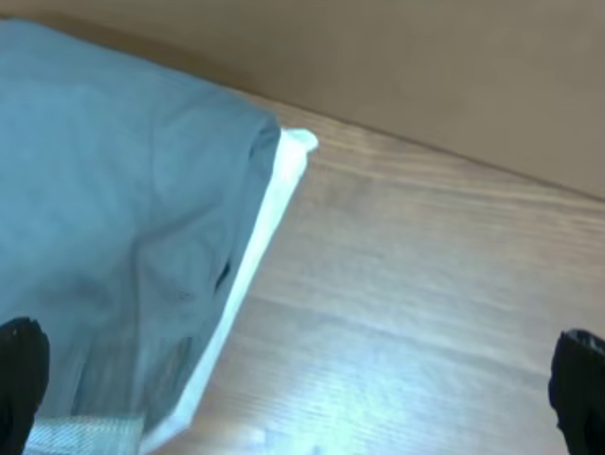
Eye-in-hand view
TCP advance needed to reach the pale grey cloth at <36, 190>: 20.5 centimeters
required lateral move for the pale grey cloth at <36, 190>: Left
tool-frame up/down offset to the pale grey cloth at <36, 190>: Down by 8.2 centimeters
